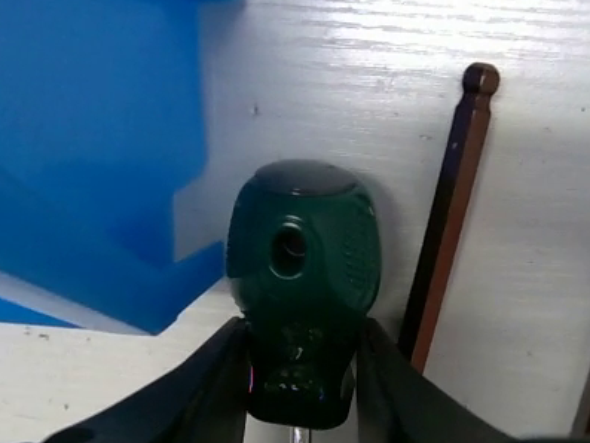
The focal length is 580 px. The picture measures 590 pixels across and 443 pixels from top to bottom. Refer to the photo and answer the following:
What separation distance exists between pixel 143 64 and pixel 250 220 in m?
0.035

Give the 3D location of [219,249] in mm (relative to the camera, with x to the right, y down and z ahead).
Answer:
(-16, 6, 126)

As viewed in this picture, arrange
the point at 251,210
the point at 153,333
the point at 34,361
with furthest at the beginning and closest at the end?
the point at 34,361
the point at 251,210
the point at 153,333

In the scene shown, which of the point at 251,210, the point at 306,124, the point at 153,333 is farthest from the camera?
the point at 306,124

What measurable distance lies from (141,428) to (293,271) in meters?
0.048

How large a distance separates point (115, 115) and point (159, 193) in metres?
0.021

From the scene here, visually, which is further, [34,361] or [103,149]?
[34,361]

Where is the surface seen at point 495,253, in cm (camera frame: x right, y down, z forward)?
(4.8, 0.8, 13.6)

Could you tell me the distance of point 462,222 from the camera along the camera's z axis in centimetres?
13.6

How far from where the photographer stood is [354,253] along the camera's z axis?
0.120 m

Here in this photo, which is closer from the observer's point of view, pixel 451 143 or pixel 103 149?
pixel 103 149

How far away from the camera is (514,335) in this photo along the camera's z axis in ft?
0.457

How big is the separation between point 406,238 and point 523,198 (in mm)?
29

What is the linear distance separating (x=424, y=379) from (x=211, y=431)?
37 mm

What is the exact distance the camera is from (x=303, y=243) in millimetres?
116

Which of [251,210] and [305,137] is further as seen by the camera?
[305,137]

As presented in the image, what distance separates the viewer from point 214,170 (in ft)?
0.484

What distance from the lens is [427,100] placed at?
0.133 meters

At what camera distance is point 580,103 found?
0.126 meters

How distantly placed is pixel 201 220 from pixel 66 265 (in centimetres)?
7.4

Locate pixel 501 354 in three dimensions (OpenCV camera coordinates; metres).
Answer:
(0.052, 0.033, 0.141)

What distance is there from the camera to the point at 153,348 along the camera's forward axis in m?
0.162

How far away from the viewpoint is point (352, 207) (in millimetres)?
120
